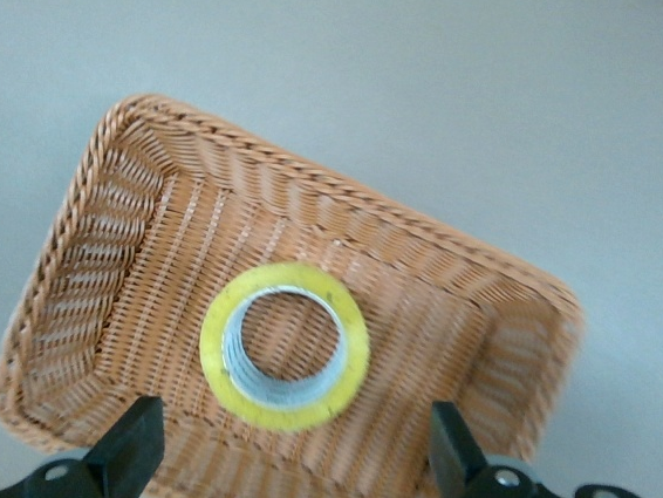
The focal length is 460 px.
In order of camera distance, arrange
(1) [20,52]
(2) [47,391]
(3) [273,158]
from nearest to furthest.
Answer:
(3) [273,158]
(2) [47,391]
(1) [20,52]

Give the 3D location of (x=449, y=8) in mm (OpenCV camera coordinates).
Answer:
(92, -188, 356)

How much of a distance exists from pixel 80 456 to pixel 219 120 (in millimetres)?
226

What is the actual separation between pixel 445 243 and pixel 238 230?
0.156m

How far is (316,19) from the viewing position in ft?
1.159

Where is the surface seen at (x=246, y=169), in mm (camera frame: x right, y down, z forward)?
(-59, -55, 315)

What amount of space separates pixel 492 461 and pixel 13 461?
39.3 cm

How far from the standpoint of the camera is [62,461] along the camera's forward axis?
0.361 ft

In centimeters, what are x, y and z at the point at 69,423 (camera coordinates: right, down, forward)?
(-18.1, 12.1, 30.8)

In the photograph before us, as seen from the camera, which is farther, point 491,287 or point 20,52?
point 20,52

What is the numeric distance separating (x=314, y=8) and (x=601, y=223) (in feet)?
0.925

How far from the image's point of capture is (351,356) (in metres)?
0.306

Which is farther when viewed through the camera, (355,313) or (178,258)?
(178,258)

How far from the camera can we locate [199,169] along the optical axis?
33.9 cm

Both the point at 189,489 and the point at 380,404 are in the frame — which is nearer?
the point at 189,489

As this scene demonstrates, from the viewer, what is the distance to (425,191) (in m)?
0.357

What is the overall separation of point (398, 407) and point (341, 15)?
0.309 metres

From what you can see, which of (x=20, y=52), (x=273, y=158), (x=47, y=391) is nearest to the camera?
(x=273, y=158)

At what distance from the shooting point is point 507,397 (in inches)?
12.52

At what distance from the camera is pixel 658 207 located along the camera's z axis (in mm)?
361

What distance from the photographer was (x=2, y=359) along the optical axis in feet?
0.947

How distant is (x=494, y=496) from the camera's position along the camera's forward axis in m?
0.098

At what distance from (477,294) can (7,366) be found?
32.9cm
